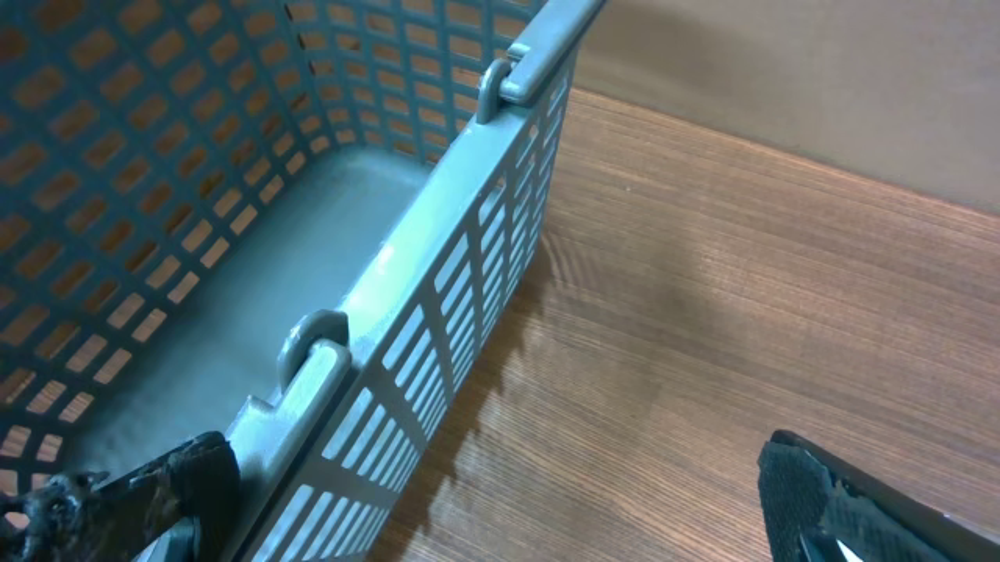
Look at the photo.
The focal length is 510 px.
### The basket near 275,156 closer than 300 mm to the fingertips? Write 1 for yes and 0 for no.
0

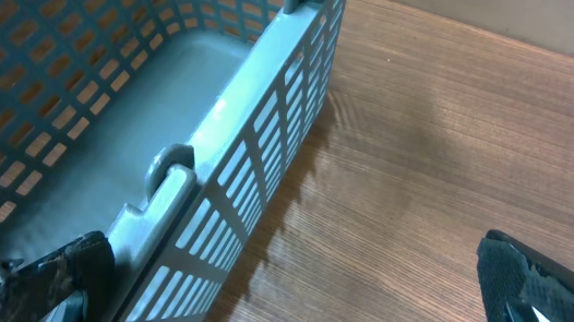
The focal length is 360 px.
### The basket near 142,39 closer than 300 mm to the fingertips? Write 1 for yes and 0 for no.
0

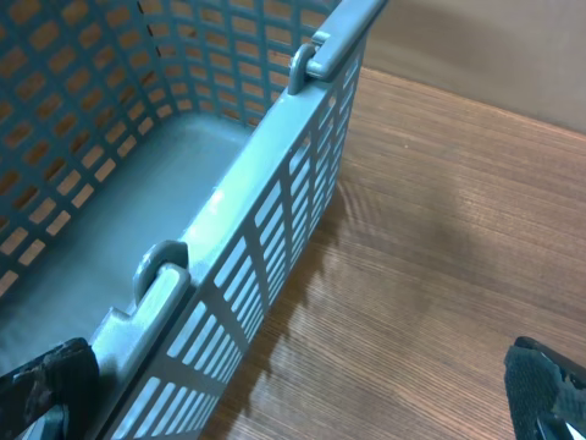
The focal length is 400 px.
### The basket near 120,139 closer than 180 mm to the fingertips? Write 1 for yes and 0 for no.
0

